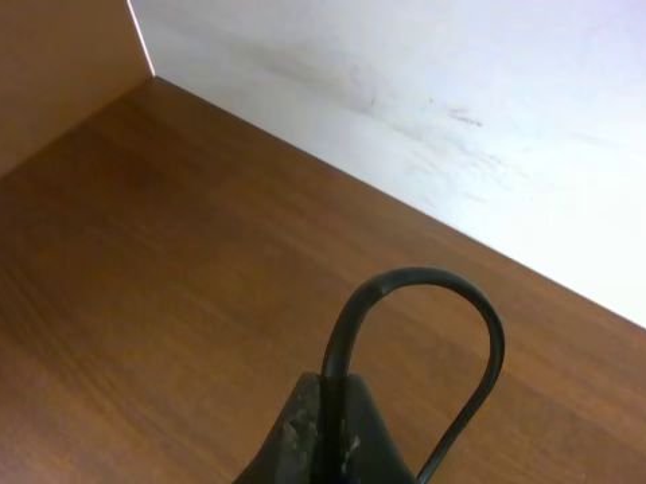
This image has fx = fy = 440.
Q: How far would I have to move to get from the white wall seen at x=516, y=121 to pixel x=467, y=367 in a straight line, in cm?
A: Estimated: 27.2 cm.
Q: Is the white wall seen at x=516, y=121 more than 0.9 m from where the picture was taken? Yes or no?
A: no
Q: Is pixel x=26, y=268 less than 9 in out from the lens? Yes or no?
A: no
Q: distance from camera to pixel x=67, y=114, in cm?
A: It's 66.6 cm away.
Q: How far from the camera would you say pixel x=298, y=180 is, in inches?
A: I'd say 25.0 in.
